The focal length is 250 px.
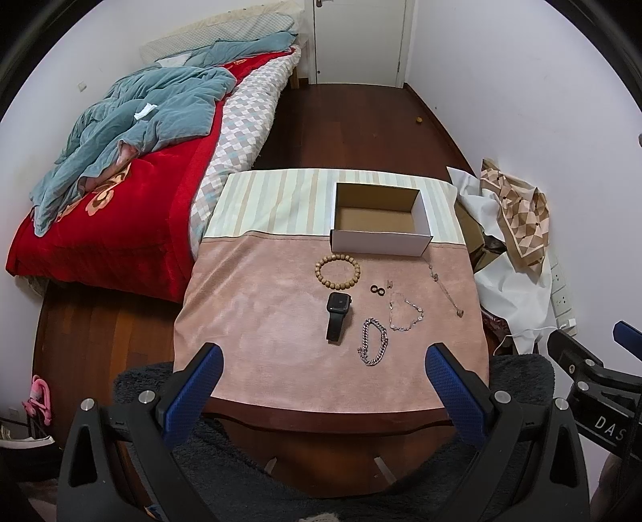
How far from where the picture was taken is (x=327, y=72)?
176.9 cm

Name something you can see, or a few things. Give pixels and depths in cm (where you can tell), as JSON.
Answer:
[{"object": "thin necklace", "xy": [444, 289]}, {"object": "black smartwatch", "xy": [338, 315], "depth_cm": 36.5}, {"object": "open white cardboard box", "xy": [380, 240], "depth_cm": 42.1}, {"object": "heavy silver chain bracelet", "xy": [372, 341]}, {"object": "thin beaded bracelet", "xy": [405, 313]}, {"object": "wooden bead bracelet", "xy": [337, 272]}]

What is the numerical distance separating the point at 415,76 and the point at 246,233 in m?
2.243

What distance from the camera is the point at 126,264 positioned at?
21.16 inches

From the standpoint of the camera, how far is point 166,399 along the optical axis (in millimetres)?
64

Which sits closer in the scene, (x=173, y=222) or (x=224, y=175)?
(x=173, y=222)

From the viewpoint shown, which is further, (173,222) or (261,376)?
(173,222)

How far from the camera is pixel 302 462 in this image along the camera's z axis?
63.8 cm

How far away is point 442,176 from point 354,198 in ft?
3.379

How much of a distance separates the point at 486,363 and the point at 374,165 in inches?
45.55

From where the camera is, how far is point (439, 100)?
4.339 ft

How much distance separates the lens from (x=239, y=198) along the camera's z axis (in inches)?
21.24

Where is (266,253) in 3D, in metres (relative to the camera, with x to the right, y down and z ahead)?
(-0.109, -0.037, 0.467)

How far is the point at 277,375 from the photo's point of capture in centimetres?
36.4

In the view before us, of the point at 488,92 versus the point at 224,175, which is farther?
the point at 488,92

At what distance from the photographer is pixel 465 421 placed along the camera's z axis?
6.7 cm

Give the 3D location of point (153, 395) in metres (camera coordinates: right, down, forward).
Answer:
(-0.060, 0.044, 0.064)

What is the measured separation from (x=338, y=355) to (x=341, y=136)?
4.615 ft
